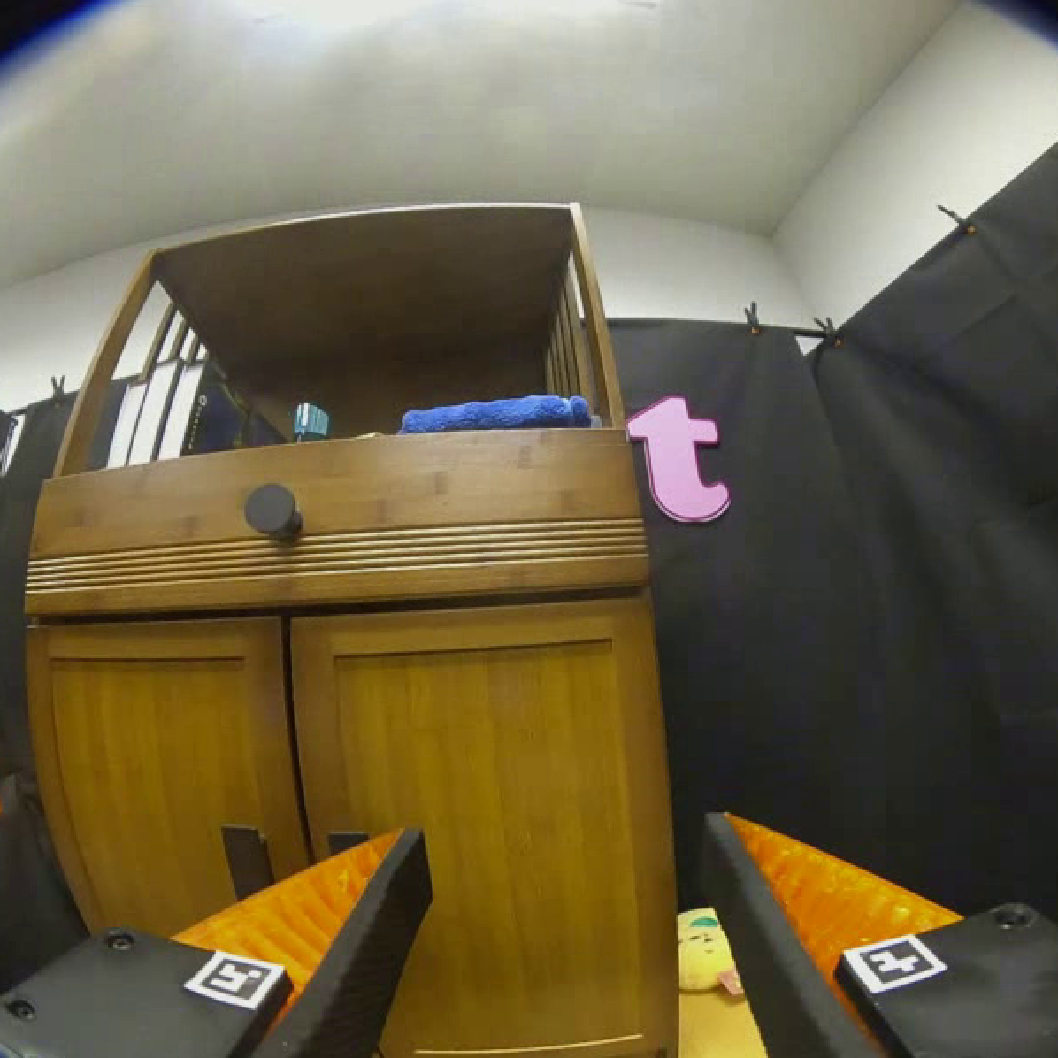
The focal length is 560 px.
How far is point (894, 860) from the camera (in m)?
0.811
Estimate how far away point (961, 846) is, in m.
0.685
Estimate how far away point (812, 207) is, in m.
1.543
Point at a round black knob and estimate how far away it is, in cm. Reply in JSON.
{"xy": [275, 510], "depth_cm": 35.5}
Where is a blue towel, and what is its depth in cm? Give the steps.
Pixel: (494, 416)
Endpoints: (401, 417), (589, 410)
Size in pixels = √((589 - 401)² + (417 - 410)²) = 188 px
True size ≈ 16.5 cm
Depth = focal length × true size / size in pixels = 560 × 16.5 / 188 = 49.1 cm
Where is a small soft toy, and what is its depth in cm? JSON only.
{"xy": [701, 954], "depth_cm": 59.1}
